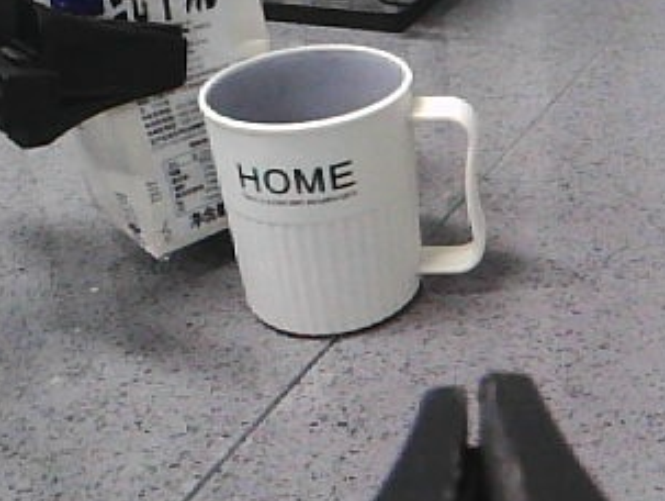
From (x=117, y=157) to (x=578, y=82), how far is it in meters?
0.297

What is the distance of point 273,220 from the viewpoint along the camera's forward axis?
0.415 metres

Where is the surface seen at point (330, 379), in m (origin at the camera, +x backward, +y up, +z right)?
(-0.422, -0.049, 0.000)

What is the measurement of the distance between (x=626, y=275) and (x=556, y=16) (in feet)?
1.047

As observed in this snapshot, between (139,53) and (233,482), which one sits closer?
(233,482)

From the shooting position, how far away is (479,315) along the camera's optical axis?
444 mm

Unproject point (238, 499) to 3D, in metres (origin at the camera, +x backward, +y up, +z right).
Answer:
(-0.375, -0.082, -0.030)

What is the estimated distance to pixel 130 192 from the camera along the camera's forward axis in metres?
0.462

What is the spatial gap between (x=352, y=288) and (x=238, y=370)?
54mm

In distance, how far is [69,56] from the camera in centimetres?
40.6

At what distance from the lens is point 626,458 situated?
36.6cm

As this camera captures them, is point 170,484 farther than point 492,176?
No

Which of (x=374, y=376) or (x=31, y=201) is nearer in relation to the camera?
(x=374, y=376)

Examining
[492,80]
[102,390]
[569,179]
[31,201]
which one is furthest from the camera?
[492,80]

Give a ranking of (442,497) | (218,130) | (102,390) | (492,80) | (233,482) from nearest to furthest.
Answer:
(442,497) < (233,482) < (218,130) < (102,390) < (492,80)

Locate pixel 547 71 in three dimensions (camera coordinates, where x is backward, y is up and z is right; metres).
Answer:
(-0.646, 0.109, 0.131)

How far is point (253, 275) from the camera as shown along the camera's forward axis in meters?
0.442

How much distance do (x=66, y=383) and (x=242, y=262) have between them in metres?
0.080

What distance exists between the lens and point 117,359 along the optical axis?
0.450 m

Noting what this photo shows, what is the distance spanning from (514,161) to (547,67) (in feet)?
0.413

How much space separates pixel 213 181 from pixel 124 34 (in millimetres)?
81

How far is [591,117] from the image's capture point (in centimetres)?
58.7

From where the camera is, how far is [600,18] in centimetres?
71.1
